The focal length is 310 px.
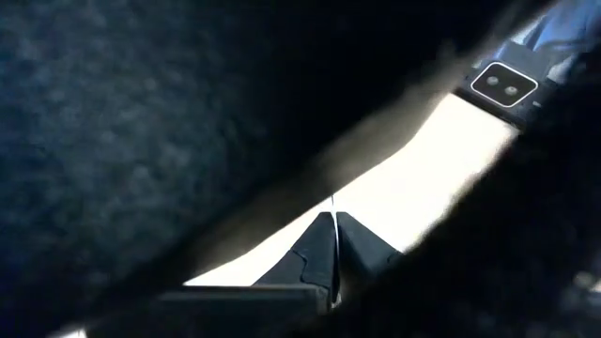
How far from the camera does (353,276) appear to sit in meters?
0.077

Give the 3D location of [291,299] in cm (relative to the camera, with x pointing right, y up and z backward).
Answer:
(-0.1, -1.5, -3.5)

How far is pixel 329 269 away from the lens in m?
0.066

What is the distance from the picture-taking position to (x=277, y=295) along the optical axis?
3.6 cm

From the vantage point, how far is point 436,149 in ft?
0.923

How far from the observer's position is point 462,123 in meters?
0.285

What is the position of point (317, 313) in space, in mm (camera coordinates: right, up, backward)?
(2, -17, -37)

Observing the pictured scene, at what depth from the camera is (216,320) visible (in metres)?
0.036

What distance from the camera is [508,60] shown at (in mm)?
248

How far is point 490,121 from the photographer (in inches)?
11.15

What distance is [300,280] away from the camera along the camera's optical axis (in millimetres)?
60
